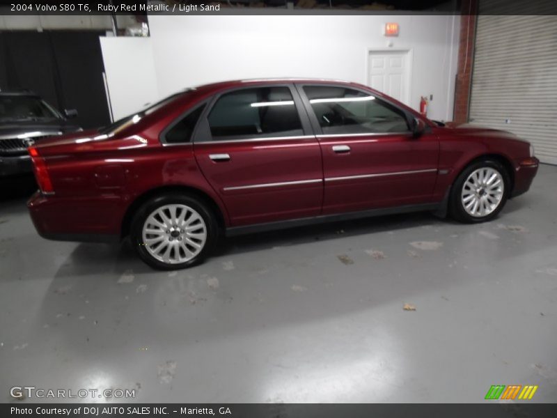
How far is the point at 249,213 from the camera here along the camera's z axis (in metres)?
2.82

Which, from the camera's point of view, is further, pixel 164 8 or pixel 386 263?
pixel 164 8

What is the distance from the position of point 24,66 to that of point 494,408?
10863mm

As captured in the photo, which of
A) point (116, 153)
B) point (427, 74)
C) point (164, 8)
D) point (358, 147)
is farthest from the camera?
point (427, 74)

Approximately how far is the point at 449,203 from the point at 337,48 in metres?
4.70

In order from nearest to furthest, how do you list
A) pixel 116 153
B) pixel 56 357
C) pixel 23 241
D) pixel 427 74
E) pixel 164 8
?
1. pixel 56 357
2. pixel 116 153
3. pixel 23 241
4. pixel 164 8
5. pixel 427 74

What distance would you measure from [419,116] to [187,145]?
2.04 metres

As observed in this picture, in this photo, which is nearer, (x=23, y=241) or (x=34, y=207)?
(x=34, y=207)

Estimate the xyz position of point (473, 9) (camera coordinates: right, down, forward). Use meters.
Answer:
(3.99, -4.08, 7.09)

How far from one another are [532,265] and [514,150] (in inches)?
52.0

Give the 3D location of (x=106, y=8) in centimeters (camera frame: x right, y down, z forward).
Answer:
(-385, -449, 779)

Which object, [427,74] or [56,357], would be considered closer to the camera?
[56,357]

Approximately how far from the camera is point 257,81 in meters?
2.82

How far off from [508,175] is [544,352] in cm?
222

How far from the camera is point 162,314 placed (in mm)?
2195

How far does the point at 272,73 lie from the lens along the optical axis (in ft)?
22.0

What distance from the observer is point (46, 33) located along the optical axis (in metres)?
8.38

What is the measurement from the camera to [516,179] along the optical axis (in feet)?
11.4

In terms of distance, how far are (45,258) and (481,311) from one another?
345 cm

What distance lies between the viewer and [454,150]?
318 cm

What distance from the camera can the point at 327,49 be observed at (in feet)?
22.4

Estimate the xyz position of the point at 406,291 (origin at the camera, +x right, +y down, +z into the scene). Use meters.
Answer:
(0.86, 0.56, 2.34)

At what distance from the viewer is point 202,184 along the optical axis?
2.62 metres
